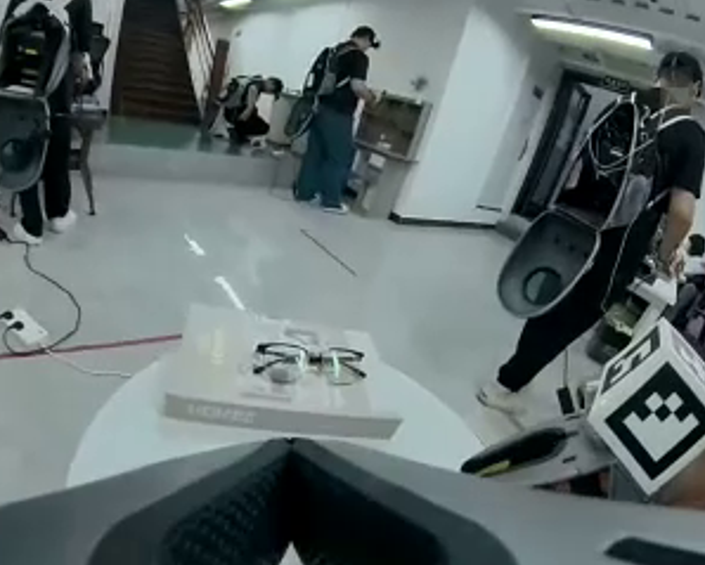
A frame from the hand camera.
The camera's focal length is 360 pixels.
Is point (455, 161) nearer the camera than point (211, 221), or is it the reverse? point (211, 221)
Which one is more in the foreground, point (493, 204) or point (36, 251)? point (36, 251)
Is it the case that point (512, 341) lies farther from the camera than point (230, 273)? Return a boolean. true
Need depth of point (43, 74) from the camera. In feet, please. Roughly is fine. Leave out the unit. 4
How far is point (512, 341) away from point (230, 273)? In feet, please. Roughly is fine. Leave out the unit. 6
